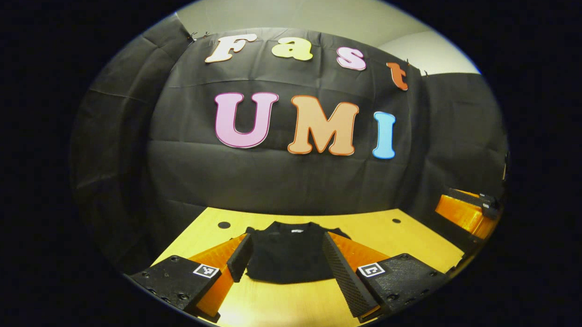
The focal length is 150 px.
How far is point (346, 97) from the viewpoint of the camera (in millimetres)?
670

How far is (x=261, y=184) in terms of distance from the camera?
2.167 ft

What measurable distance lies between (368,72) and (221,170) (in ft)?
3.504

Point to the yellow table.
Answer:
[410,238]

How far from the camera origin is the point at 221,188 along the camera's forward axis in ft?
2.046

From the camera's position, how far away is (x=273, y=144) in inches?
25.38

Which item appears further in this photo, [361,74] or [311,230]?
[361,74]

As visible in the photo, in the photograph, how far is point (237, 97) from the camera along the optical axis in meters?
0.581

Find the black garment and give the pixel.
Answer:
(287, 256)

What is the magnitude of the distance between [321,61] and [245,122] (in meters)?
0.581

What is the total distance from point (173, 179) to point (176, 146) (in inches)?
7.23

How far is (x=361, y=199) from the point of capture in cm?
72.7

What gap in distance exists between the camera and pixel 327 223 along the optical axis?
0.600 metres

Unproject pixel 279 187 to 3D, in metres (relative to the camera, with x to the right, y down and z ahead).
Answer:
(-0.052, 0.127, 0.682)

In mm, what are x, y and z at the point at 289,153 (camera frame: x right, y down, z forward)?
(-6, -52, 662)

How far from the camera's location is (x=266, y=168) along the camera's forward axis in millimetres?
651

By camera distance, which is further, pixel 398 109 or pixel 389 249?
pixel 398 109

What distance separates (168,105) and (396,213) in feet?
4.871
